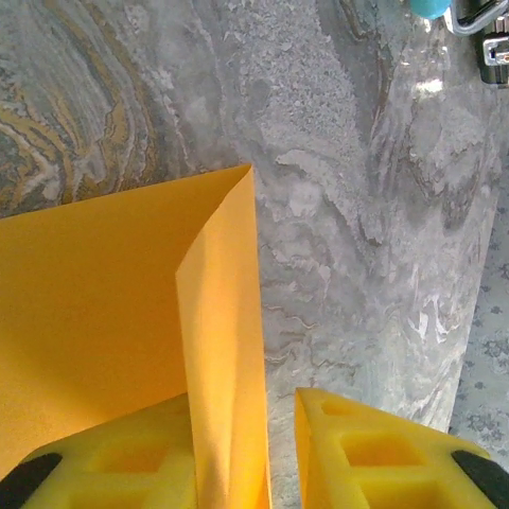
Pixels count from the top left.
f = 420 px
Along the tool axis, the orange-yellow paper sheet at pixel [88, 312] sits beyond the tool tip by 0.6 in.
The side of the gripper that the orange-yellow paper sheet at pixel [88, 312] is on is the left.
